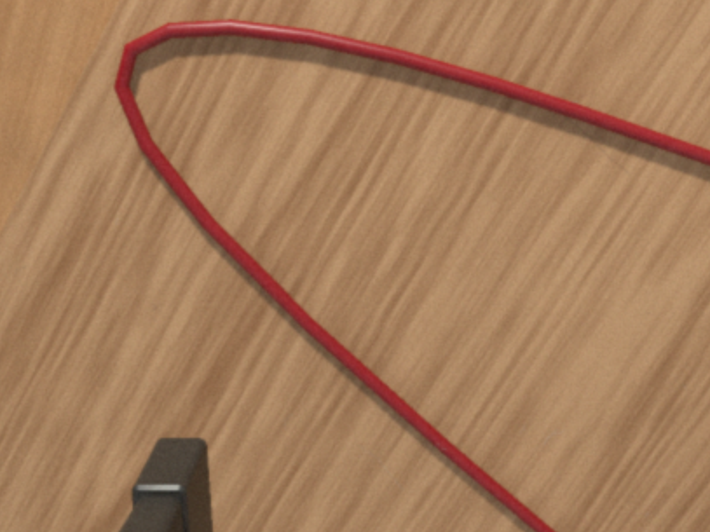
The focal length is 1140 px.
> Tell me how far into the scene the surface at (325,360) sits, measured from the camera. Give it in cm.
29 cm
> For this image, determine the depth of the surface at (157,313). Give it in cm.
29 cm
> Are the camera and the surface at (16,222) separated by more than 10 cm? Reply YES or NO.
YES
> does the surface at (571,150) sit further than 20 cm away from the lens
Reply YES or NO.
YES
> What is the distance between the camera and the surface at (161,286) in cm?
29 cm
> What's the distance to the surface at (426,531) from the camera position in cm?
30 cm
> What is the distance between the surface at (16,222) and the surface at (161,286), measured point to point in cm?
4 cm
